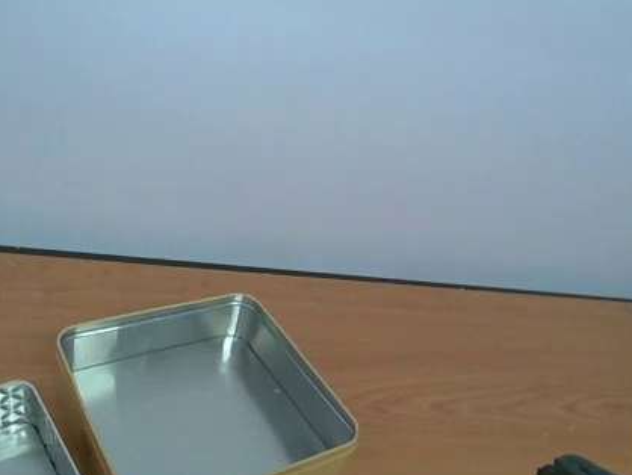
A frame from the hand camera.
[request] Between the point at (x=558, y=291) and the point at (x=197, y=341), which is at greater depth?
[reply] point at (x=558, y=291)
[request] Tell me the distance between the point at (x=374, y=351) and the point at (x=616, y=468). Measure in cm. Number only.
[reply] 24.1
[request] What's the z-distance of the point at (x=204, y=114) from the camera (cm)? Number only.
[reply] 60.0
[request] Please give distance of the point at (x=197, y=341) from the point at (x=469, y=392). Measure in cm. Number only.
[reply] 27.2
